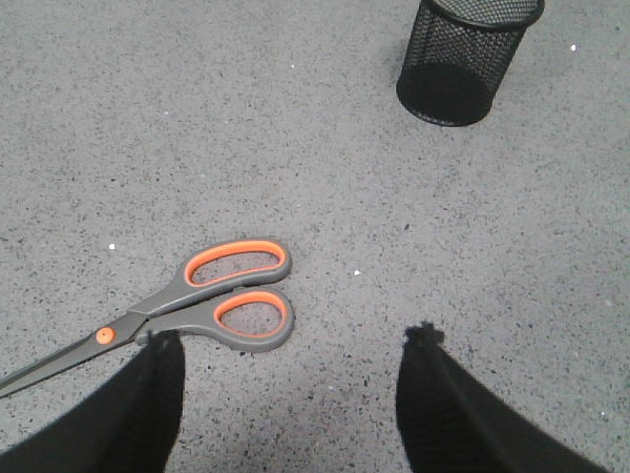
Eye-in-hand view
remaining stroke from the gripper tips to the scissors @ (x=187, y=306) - 18.6 centimeters
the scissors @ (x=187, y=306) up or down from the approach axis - down
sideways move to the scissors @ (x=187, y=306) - 6.4 centimeters to the left
